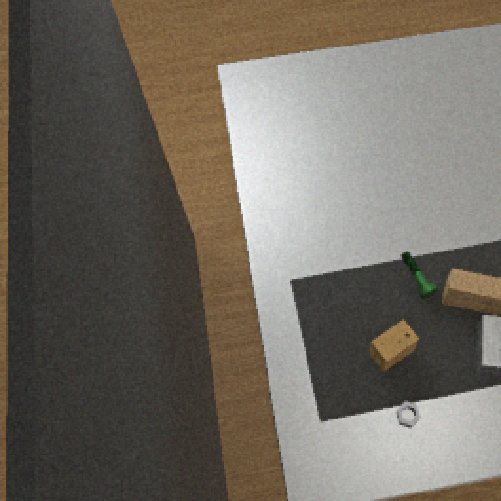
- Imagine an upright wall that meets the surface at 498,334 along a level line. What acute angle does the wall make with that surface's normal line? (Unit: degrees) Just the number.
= 0
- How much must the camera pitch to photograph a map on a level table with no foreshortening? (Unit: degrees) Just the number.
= 27
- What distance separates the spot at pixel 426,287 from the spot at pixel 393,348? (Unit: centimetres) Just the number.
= 13
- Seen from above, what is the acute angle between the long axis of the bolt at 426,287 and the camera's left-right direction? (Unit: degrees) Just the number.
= 66
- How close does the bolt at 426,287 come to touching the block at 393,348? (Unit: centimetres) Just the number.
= 6
